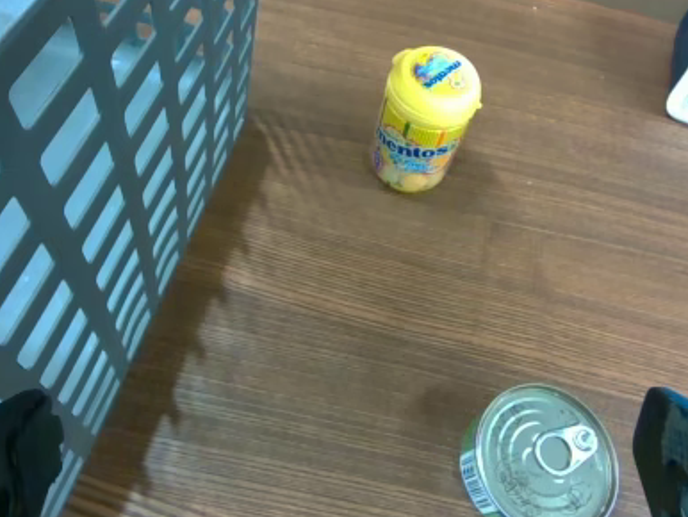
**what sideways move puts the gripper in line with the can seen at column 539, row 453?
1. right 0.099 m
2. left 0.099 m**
1.

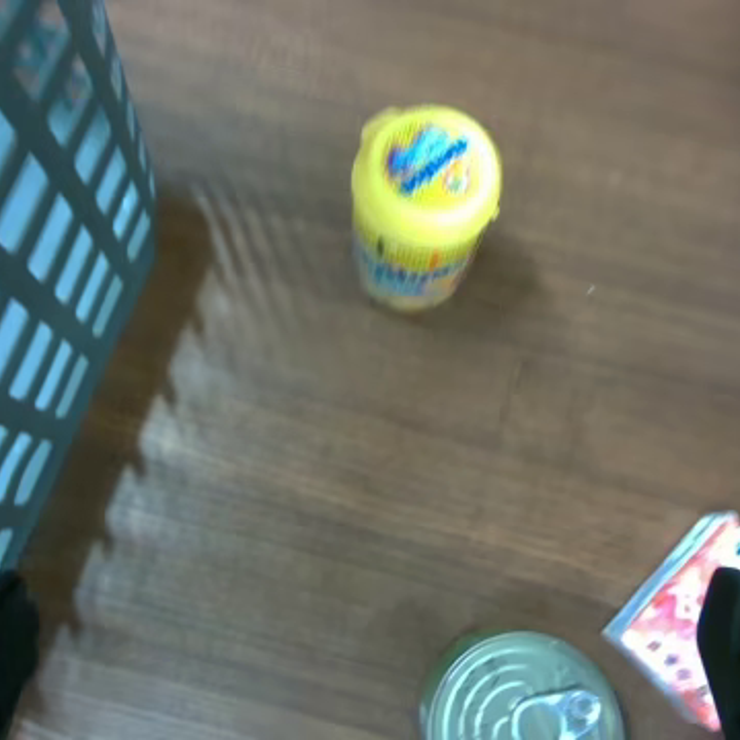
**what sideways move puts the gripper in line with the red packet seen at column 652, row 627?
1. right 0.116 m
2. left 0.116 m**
1.

